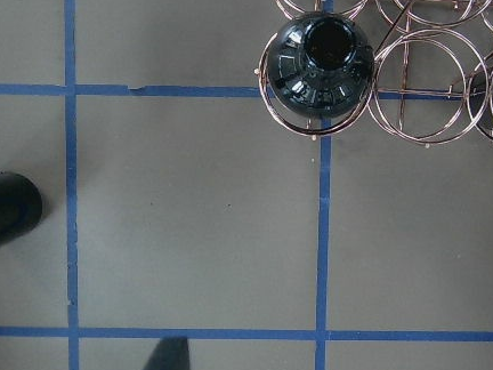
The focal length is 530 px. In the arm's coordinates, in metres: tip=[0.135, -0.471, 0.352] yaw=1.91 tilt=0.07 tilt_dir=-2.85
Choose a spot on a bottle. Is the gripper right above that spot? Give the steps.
Bottle: pixel (320, 58)
Where the gripper would land: (320, 200)
Gap right in the image ~ -0.005 m
Gap up in the image ~ 0.099 m
Image right, in the arm's axes = (cos(yaw), sin(yaw)) = (cos(1.91), sin(1.91)) = (-0.333, 0.943)
Image up, in the arm's axes = (-sin(yaw), cos(yaw)) = (-0.943, -0.333)
Move = gap right * image right + gap up * image up = -0.005 * (-0.333, 0.943) + 0.099 * (-0.943, -0.333) = (-0.092, -0.038) m
Goal = tip + move = (0.135, -0.471) + (-0.092, -0.038) = (0.043, -0.509) m
Length of the move = sqrt((-0.092)**2 + (-0.038)**2) = 0.100 m
Lined up (within 0.02 m)? 0.100 >= 0.02, so no
